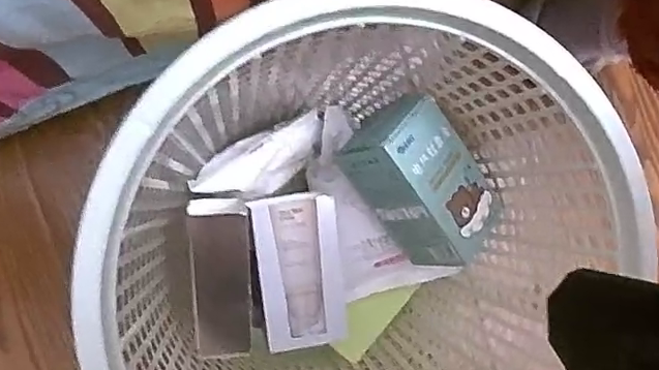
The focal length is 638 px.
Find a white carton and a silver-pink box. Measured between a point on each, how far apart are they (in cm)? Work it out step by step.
White carton: pixel (301, 277), depth ≈ 35.3 cm
Silver-pink box: pixel (218, 293), depth ≈ 35.6 cm
Gap across the image ≈ 4.7 cm
Depth gap = 35.6 − 35.3 = 0.3 cm
Total distance = √(gap across the image² + depth gap²) = √(4.7² + 0.3²) = 4.7 cm
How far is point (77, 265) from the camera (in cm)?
22.2
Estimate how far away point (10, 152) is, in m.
0.425
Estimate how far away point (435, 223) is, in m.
0.327
